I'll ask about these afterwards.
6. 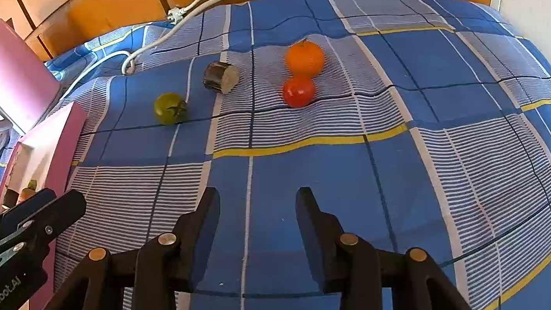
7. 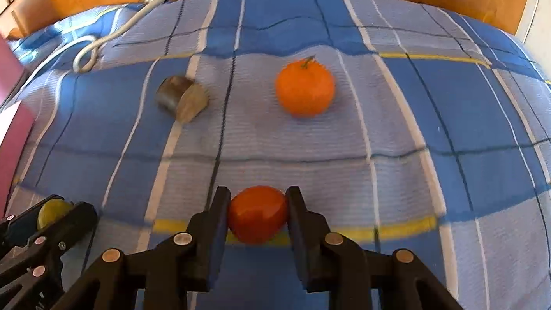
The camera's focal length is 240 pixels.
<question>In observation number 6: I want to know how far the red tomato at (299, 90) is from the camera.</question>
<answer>0.200m</answer>
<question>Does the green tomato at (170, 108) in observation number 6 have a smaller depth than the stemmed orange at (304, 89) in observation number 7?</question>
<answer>no</answer>
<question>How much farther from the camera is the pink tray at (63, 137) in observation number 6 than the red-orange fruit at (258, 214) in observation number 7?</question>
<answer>0.123m</answer>
